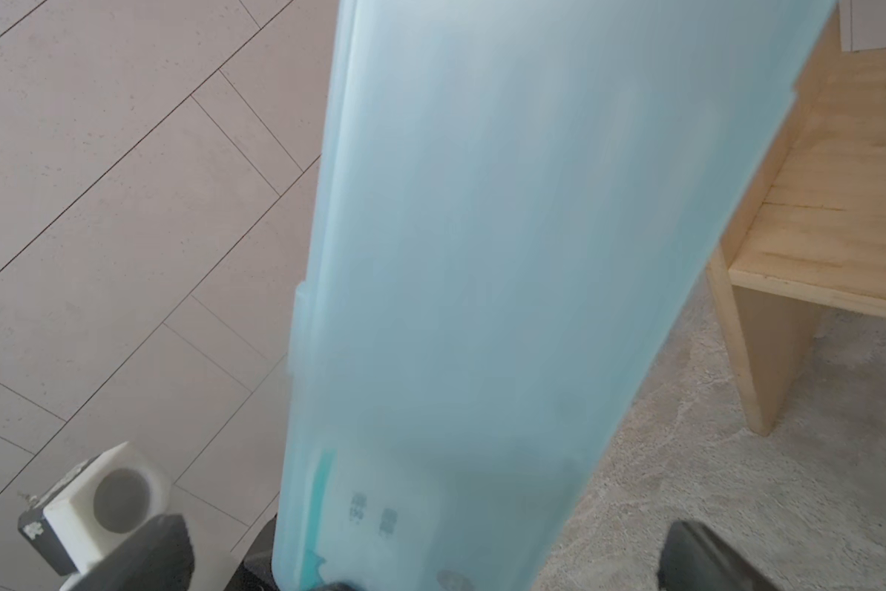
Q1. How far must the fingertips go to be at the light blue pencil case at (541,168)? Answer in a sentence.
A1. The straight-line distance between the gripper tips and the light blue pencil case at (541,168) is 6.8 cm.

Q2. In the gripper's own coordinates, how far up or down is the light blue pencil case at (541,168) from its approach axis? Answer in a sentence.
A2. The up/down move of the end effector in its own frame that lines it up with the light blue pencil case at (541,168) is 6.2 cm up.

